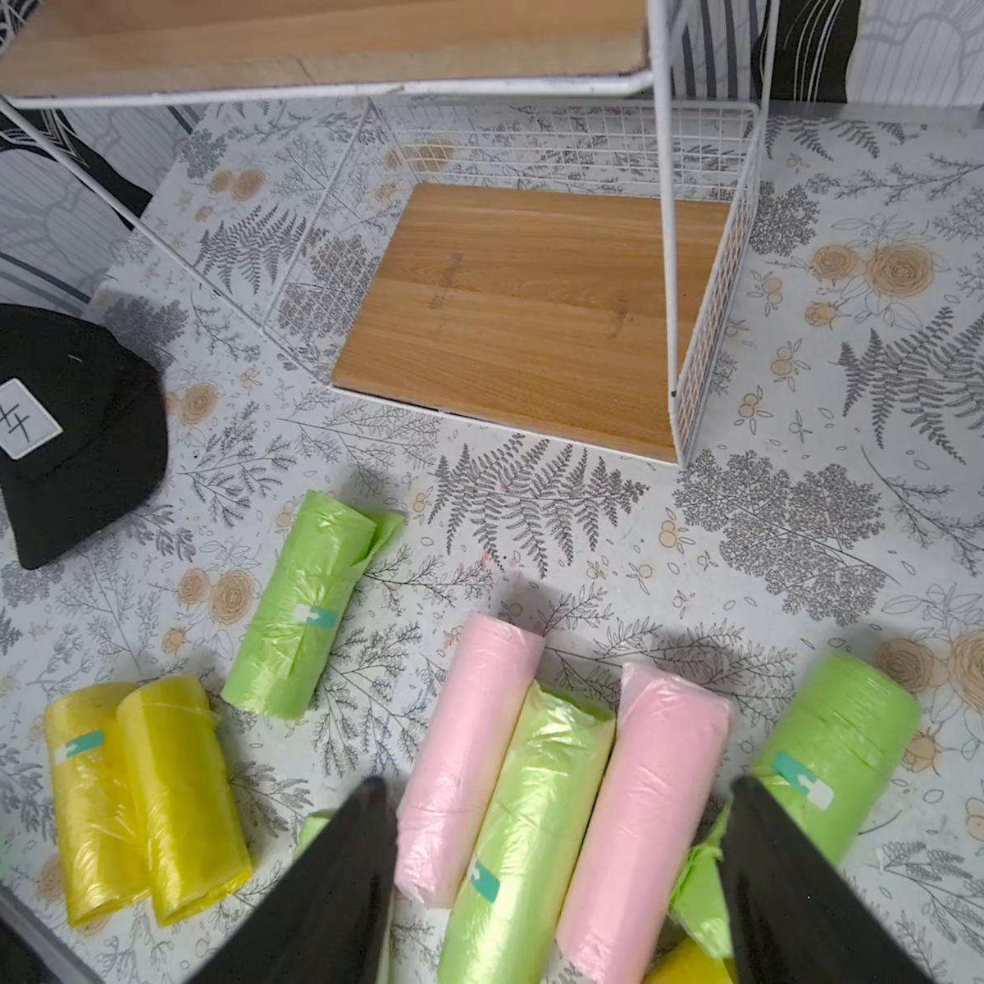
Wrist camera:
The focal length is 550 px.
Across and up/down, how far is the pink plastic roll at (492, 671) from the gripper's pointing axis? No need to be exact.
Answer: 0.04 m left, then 0.14 m down
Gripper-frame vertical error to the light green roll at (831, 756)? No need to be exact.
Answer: 0.13 m down
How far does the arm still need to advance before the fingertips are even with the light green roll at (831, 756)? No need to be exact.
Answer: 0.12 m
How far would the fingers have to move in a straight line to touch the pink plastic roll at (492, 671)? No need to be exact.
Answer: 0.23 m
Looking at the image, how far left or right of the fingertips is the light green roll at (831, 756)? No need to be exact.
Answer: 0.13 m right
